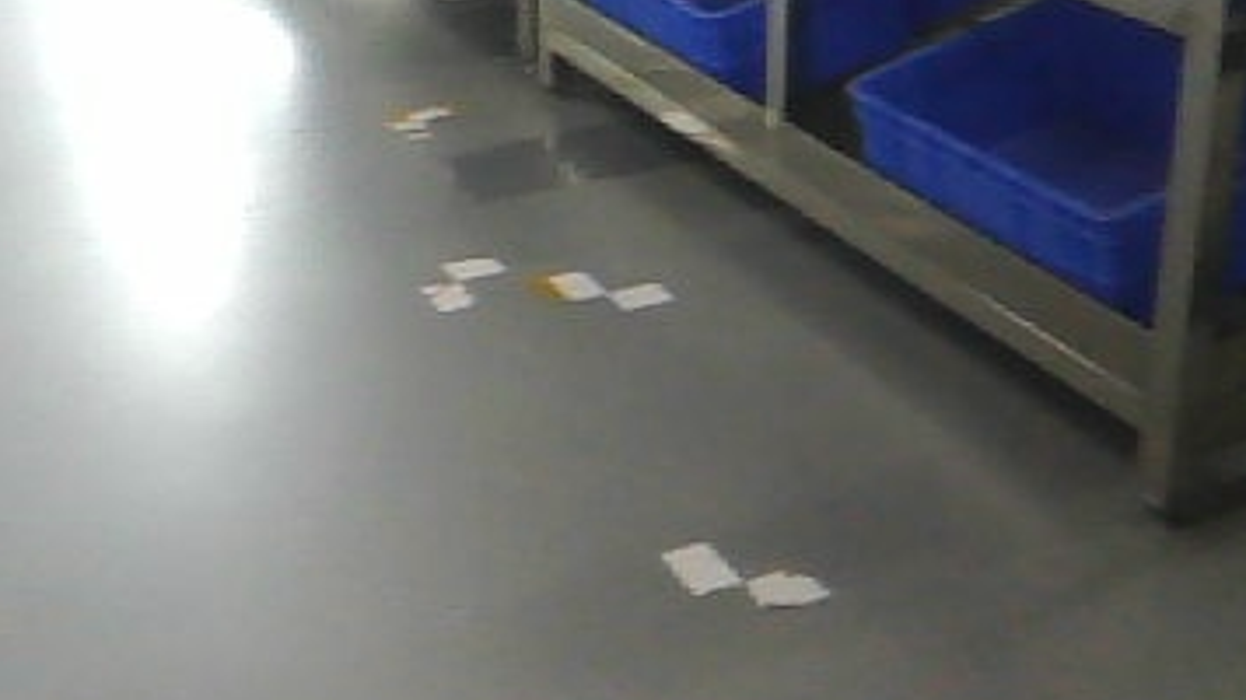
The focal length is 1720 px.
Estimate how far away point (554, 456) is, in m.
1.792
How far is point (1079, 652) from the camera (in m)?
1.481
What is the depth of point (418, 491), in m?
1.753
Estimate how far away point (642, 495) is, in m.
1.726
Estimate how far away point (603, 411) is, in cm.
188.3
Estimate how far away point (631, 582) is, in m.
1.594
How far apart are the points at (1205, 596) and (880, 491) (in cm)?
32.2
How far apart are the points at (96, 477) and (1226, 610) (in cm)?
109.8
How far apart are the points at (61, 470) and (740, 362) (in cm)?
75.3
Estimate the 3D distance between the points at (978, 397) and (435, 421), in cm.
59.6
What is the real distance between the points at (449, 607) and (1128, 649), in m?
0.598
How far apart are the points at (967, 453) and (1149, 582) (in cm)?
24.3
